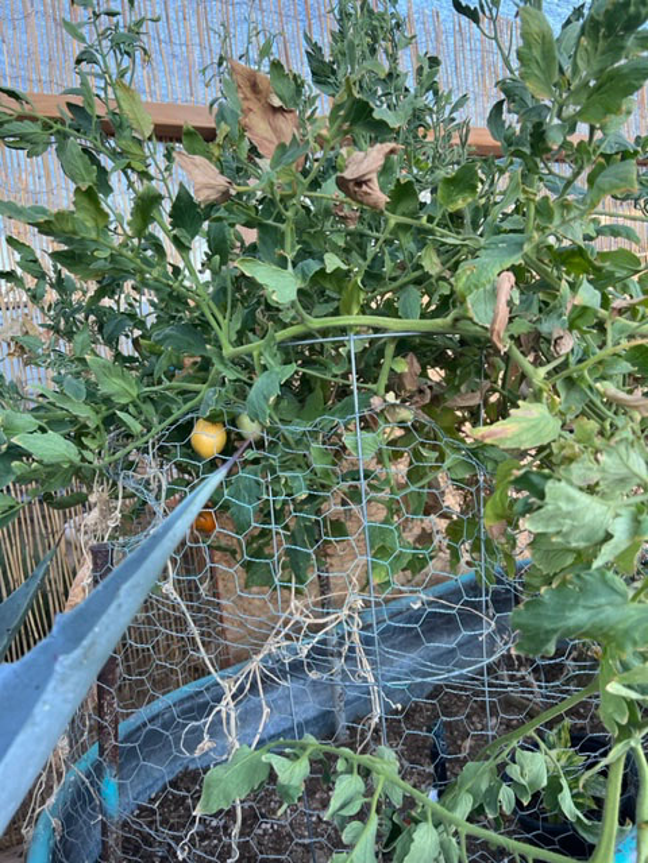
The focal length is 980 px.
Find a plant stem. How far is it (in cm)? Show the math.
Location: (385, 367)
Endpoints: (378, 394), (392, 339)
Size in pixels = sqrt((392 - 378)^2 + (394 - 339)^2) = 57 px
Physical size: about 5.2 cm
Depth = focal length * physical size / size in pixels = 980 * 5.2 / 57 = 89.4 cm
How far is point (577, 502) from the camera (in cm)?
62.1
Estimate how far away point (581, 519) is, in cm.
62.3
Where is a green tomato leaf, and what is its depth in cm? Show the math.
Location: (521, 428)
Endpoints: (474, 437), (559, 420)
Size in pixels = sqrt((559 - 474)^2 + (437 - 420)^2) = 87 px
Physical size: about 6.1 cm
Depth = focal length * physical size / size in pixels = 980 * 6.1 / 87 = 68.7 cm
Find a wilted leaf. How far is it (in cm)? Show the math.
Location: (263, 111)
Endpoints: (232, 60), (297, 167)
Size in pixels = sqrt((297 - 232)^2 + (167 - 60)^2) = 125 px
Physical size: about 9.8 cm
Depth = focal length * physical size / size in pixels = 980 * 9.8 / 125 = 76.8 cm
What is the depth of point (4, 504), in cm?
89.0
